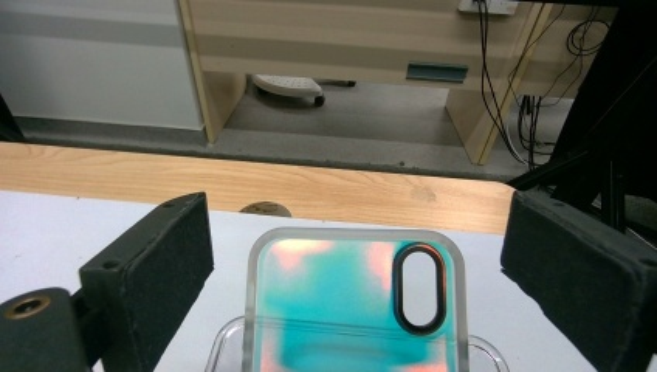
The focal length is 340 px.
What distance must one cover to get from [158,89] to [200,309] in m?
1.353

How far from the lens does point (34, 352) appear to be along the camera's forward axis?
0.048 metres

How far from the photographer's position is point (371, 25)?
3.748 ft

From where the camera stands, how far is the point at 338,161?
4.695ft

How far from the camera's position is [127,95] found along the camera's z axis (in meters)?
1.353

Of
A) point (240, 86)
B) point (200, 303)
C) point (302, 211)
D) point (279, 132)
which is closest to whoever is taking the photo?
point (200, 303)

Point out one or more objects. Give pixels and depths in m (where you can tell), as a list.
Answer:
- clear plastic stand (225,346)
- phone case (352,299): 0.120 m

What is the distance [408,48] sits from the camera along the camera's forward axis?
1.180 meters

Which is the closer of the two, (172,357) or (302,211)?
(172,357)

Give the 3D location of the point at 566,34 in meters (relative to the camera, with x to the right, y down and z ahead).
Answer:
(0.791, -0.500, 1.106)

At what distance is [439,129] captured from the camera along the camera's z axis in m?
1.694

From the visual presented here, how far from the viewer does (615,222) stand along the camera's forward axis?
993 mm

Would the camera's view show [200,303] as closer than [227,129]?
Yes

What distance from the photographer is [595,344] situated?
0.066 m

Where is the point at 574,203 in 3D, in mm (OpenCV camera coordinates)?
(823, 61, 1116)

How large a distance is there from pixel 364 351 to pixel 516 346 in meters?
0.123

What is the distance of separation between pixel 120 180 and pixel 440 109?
1806 millimetres
